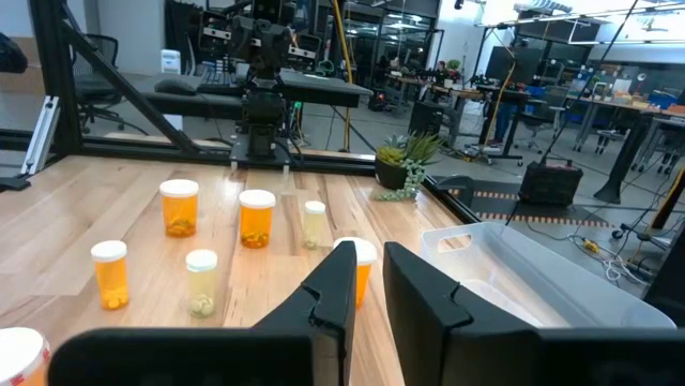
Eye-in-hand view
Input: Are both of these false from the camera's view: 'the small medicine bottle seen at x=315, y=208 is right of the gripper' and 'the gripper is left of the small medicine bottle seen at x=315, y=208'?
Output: yes
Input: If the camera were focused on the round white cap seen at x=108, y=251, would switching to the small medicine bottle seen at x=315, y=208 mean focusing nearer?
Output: no
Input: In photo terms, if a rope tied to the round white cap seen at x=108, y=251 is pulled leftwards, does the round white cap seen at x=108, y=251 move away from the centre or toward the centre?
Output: away from the centre
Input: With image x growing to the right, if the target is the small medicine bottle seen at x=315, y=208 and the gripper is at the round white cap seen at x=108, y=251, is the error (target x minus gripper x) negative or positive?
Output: positive
